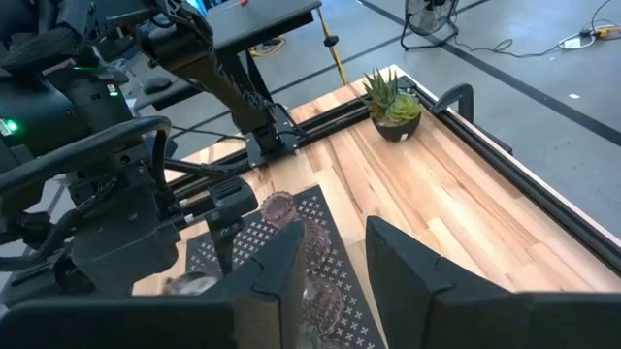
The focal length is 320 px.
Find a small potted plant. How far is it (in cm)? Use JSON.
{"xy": [395, 108], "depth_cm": 63.6}
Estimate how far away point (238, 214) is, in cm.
25.6
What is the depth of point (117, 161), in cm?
21.1
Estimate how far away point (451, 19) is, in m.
2.798
